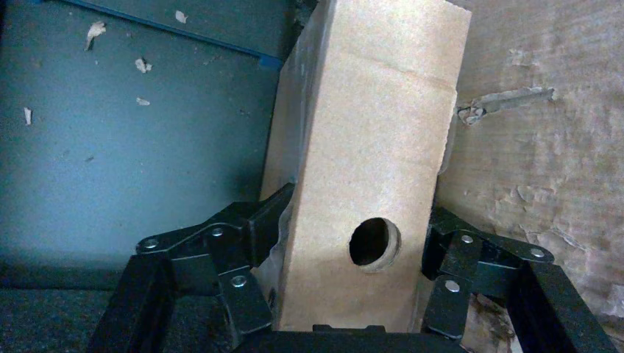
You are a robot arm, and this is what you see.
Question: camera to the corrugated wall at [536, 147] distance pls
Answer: 11.6 centimeters

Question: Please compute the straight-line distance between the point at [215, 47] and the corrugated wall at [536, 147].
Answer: 20.9 centimeters

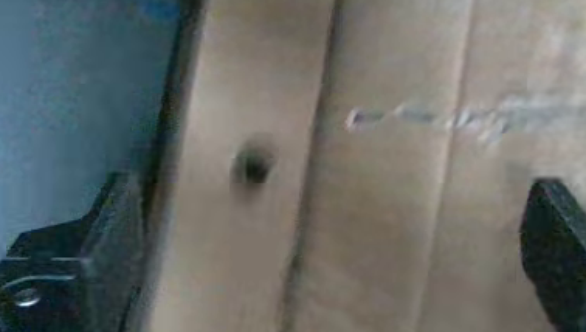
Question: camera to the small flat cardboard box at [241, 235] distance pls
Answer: 27.0 centimeters

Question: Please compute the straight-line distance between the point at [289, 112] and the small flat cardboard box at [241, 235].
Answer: 5.2 centimeters

